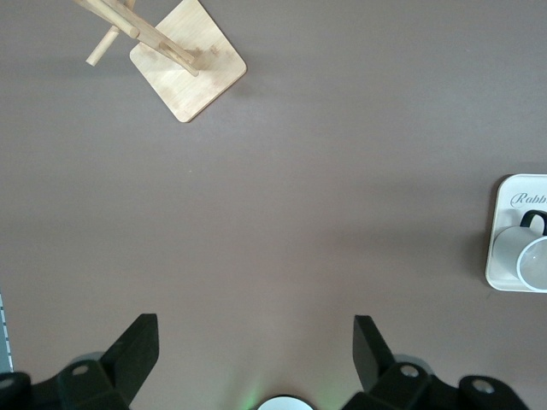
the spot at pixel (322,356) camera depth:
69.4 cm
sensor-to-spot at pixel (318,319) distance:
67.9 cm
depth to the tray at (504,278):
61.7 cm
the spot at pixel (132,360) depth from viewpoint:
12.4 cm
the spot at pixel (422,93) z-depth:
57.7 cm
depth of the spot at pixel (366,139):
60.2 cm
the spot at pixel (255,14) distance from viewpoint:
57.7 cm
